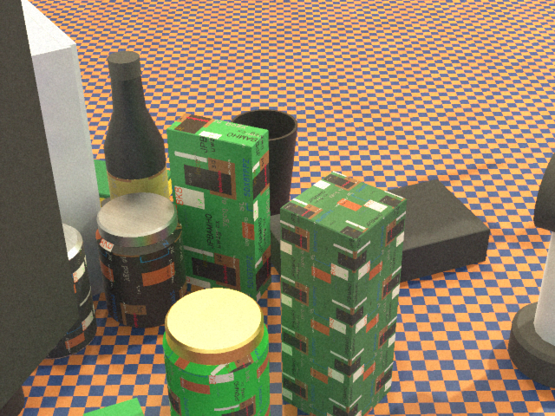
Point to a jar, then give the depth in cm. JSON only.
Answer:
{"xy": [217, 355], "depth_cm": 60.1}

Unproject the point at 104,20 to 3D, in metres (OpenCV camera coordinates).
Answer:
(-0.309, -0.336, 1.515)

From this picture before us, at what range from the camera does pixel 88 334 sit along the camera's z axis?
791mm

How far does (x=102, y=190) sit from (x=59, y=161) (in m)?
0.212

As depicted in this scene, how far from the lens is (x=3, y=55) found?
55.4 cm

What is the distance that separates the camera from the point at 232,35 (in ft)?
4.742

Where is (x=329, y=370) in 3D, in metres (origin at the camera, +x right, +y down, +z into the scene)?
(0.042, 0.130, 0.678)

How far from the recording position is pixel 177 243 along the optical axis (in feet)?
2.588

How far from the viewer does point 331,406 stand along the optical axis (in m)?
0.697

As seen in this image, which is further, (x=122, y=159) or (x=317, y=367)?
(x=122, y=159)

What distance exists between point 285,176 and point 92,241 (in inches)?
9.07

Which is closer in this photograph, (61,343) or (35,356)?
(35,356)

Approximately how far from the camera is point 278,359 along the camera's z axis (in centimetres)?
78.2

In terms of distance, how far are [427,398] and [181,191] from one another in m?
0.297

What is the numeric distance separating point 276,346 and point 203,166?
18.2 centimetres

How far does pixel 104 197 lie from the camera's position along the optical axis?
3.200ft

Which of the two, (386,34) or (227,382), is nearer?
(227,382)

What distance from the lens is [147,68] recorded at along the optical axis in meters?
1.337
